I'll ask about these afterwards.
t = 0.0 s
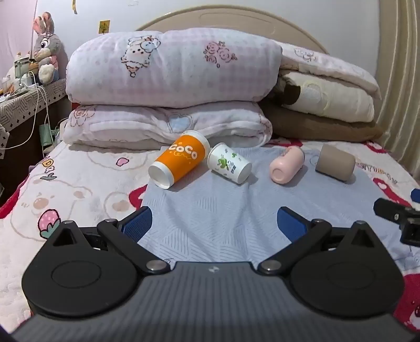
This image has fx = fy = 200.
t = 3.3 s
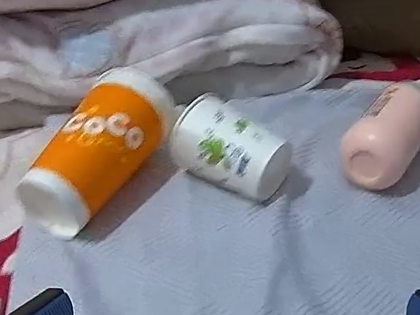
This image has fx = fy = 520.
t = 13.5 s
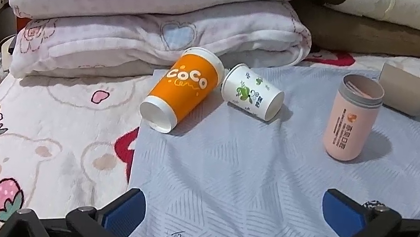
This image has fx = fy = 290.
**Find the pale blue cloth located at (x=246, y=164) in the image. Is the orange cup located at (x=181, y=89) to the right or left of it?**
left

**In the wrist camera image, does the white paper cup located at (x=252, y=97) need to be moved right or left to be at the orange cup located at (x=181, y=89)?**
left

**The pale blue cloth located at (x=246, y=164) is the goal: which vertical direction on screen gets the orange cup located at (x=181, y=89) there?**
down

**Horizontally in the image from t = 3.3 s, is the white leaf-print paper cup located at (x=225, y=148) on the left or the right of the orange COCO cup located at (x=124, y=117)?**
right

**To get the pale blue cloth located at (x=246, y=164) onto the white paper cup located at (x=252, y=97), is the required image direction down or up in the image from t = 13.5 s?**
up

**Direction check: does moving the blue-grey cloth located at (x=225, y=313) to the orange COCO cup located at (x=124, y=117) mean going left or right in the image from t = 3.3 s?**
left

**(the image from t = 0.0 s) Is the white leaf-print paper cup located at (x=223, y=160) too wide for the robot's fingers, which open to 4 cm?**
yes

